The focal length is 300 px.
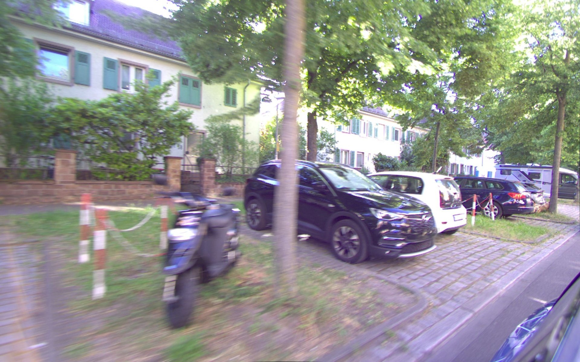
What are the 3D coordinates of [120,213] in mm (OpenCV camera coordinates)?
(-4046, 845, 7340)

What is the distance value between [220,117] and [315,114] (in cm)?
784

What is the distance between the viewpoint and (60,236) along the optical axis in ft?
17.1

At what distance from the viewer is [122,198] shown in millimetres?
10348

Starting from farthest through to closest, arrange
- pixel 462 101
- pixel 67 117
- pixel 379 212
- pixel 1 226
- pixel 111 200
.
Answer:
pixel 462 101 → pixel 111 200 → pixel 67 117 → pixel 1 226 → pixel 379 212

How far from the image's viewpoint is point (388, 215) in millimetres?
4514

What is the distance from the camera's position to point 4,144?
8645mm

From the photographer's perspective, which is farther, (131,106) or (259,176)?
(131,106)

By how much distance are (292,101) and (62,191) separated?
31.6 ft

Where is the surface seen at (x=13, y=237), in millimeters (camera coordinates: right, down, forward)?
(-4520, 960, 4972)

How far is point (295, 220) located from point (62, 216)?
16.5ft

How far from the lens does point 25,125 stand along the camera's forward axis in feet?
29.2

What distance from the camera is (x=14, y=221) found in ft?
19.7

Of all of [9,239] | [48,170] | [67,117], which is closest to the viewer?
[9,239]

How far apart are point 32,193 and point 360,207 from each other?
9.62 m

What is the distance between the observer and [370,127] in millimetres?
26520

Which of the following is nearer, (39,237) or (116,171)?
(39,237)

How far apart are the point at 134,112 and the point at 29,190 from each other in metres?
3.71

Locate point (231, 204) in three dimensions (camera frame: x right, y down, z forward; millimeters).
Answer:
(-668, 323, 3700)

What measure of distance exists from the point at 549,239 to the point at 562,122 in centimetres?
729

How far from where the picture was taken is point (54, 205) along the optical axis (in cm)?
838

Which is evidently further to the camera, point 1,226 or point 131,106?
point 131,106

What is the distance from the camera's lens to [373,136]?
26969mm
